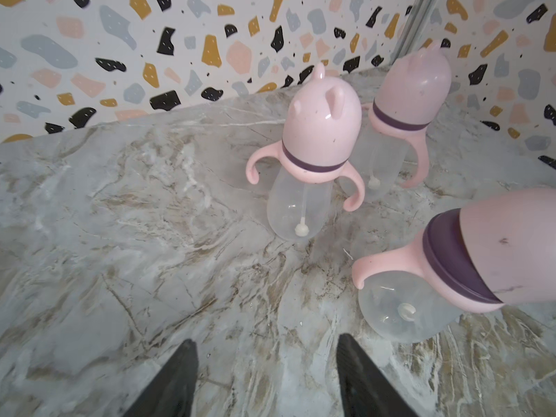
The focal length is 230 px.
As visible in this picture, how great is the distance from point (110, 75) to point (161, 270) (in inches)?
13.63

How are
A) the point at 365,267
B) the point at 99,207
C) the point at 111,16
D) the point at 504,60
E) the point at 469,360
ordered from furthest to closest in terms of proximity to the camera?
the point at 504,60, the point at 111,16, the point at 99,207, the point at 469,360, the point at 365,267

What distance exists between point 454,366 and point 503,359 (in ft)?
0.203

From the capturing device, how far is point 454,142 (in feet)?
1.666

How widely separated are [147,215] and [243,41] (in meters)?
0.380

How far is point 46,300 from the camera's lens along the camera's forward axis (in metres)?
0.234

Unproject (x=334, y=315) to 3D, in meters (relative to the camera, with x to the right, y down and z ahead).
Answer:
(0.064, 0.116, 0.269)

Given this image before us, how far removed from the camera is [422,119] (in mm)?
267

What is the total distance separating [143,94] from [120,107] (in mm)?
49

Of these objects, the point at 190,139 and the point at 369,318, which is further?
the point at 190,139

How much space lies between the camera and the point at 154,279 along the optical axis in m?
0.264

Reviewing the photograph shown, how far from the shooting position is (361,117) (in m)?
0.212

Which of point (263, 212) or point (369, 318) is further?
point (263, 212)

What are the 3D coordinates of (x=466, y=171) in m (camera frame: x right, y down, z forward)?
(0.347, -0.062, 0.458)

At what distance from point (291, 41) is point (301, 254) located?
0.460 meters

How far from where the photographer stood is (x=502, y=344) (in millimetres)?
277

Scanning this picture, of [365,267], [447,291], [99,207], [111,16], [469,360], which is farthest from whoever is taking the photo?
[111,16]

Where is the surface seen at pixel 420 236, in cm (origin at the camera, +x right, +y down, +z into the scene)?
(11.2, 2.1, 19.1)

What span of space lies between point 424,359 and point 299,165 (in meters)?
0.237

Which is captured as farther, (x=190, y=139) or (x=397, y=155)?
(x=190, y=139)

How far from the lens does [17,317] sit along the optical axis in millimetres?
221

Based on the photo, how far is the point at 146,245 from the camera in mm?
287

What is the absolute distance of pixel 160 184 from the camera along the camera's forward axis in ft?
1.138
